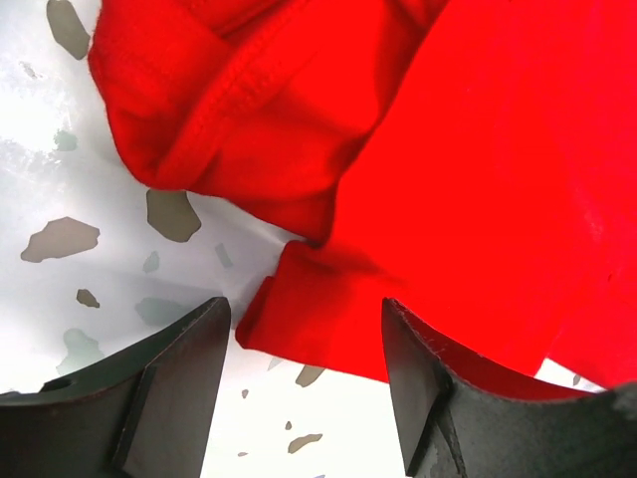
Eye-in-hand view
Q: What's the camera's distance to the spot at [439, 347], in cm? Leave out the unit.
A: 9.6
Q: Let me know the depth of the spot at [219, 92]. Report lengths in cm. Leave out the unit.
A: 9.4
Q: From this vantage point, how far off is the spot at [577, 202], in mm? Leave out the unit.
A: 193
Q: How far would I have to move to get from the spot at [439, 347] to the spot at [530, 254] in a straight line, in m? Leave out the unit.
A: 0.127
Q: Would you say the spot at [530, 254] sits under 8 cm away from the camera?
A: No
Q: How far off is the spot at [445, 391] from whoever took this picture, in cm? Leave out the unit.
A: 7.3
